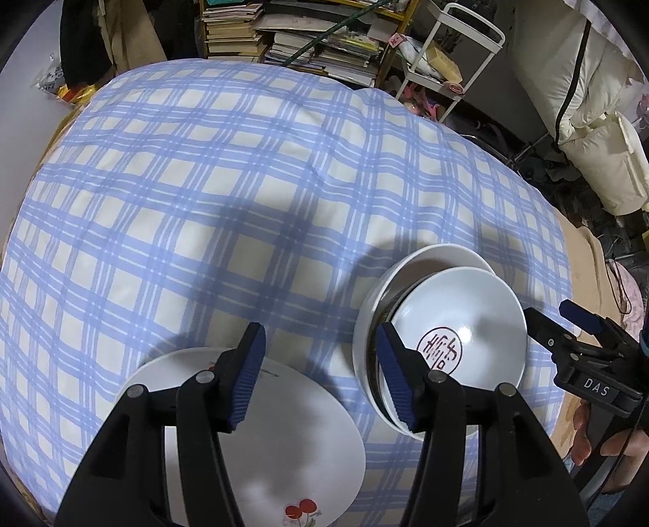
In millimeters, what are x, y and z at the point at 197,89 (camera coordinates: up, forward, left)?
(213, 222, 151)

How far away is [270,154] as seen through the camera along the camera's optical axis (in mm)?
211

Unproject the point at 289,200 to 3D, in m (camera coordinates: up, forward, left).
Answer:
(0.052, 0.200, 0.026)

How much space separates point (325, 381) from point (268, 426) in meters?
0.06

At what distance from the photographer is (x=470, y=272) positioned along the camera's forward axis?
0.457ft

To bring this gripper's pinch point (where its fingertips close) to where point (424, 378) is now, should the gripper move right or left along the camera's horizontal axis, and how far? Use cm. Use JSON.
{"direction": "right", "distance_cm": 3.7}

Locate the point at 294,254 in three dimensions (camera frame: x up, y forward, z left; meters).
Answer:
(0.007, 0.190, 0.020)

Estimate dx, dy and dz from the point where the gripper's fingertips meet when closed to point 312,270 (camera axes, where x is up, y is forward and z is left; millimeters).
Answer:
(30, 61, 7)

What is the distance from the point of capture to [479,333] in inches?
6.31

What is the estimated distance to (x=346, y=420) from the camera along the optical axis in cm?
14.1

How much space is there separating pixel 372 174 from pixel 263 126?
121 millimetres

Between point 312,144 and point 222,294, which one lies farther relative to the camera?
point 312,144

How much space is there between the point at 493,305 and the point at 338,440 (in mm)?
146

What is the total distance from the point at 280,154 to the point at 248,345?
17.8cm

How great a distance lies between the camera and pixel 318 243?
0.20 m

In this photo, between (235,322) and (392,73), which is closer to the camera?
(235,322)

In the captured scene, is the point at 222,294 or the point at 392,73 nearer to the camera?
the point at 222,294

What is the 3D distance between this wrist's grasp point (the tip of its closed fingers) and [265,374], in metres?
0.05

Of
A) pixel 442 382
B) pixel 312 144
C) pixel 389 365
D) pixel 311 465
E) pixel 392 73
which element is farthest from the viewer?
pixel 392 73

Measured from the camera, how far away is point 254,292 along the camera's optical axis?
0.578 feet

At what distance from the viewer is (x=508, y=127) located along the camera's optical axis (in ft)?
3.08

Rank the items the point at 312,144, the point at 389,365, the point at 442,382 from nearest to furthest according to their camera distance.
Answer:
the point at 442,382 < the point at 389,365 < the point at 312,144

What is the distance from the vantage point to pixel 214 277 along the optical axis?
17.2 cm

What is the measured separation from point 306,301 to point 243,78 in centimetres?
27.5

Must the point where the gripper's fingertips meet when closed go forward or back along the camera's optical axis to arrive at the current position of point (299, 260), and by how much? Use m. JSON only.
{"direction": "forward", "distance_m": 0.060}

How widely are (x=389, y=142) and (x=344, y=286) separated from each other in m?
0.17

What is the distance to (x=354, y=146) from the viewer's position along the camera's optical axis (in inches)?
9.35
